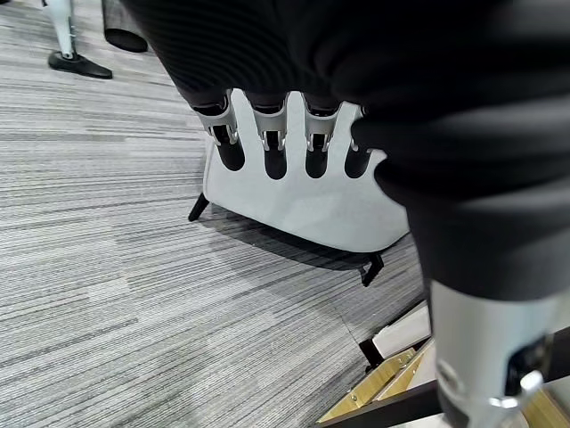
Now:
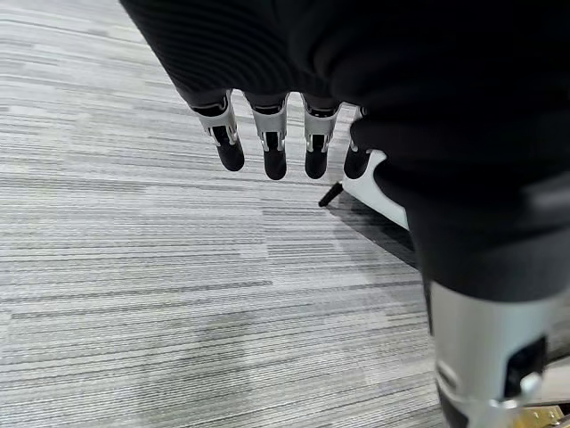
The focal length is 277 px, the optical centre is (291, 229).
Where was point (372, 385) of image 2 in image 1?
[266, 387]
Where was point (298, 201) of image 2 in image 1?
[164, 220]
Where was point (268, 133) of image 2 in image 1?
on the gripper
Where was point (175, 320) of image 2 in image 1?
[5, 403]
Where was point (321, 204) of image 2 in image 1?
[190, 219]
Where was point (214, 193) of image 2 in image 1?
[43, 232]
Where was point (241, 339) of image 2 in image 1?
[104, 396]
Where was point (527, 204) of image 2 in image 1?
on the gripper
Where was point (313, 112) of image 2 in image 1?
on the gripper
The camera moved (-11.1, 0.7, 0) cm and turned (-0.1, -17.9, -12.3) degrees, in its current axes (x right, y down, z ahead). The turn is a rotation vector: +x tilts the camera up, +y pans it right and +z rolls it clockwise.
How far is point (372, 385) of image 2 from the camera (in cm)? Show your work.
Match in image 1: (266, 387)
Lens distortion: small
Without the rotation = (266, 387) rotated by (0.1, 17.9, 12.3) degrees = (319, 387)
Parallax in x = 319 - 372 = -53 px
Pixels from centre = 319 - 291 = 28 px
Depth = (focal length · move right - pixels from centre · move ahead) / parallax = (277 · (-11.1) - 28 · 0) / (-53) = (-3074.7 - 0) / (-53) = -3074.7 / (-53) = 58.0 cm
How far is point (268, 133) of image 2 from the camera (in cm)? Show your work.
Match in image 1: it moves with the camera, so can't triangulate
Depth by eye ≈ 15.8 cm
